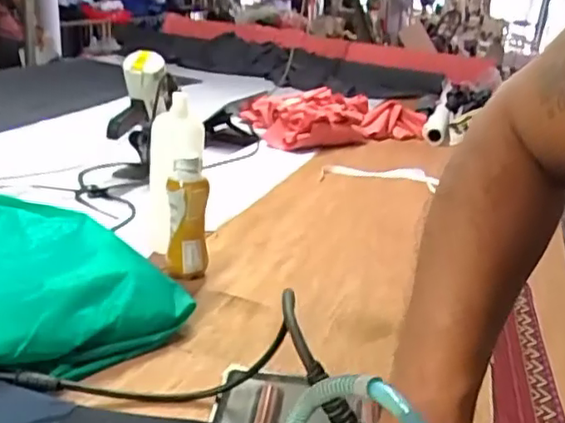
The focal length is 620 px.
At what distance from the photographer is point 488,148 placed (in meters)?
0.391

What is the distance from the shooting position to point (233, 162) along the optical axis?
1469mm

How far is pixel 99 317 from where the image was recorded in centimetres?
70.3

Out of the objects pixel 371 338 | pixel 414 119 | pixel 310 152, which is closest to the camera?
pixel 371 338

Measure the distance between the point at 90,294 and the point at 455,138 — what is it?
4.370ft

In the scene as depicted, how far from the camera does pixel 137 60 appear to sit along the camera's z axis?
1251 mm

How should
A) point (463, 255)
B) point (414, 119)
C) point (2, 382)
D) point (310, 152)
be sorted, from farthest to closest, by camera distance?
1. point (414, 119)
2. point (310, 152)
3. point (2, 382)
4. point (463, 255)

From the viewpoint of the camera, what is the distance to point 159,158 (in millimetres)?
1003

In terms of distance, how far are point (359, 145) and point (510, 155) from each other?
1326mm

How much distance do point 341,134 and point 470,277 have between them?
1.289 m

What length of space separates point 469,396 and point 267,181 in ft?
3.881

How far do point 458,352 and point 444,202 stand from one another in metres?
0.098

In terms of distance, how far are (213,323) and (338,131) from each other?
3.046 ft

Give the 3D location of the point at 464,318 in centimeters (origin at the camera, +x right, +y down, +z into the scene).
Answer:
(10.8, 6.4, 35.9)

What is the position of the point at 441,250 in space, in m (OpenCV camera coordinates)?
(0.101, 0.025, 0.384)

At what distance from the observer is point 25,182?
1170 mm

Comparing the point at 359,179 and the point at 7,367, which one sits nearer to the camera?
the point at 7,367

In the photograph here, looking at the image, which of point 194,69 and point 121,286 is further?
point 194,69

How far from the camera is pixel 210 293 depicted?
2.834 ft

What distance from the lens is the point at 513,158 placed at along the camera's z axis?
380 millimetres

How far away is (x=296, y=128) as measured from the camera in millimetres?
1611

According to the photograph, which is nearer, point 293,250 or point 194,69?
point 293,250

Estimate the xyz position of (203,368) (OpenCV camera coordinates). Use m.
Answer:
(-0.091, 0.181, 0.713)
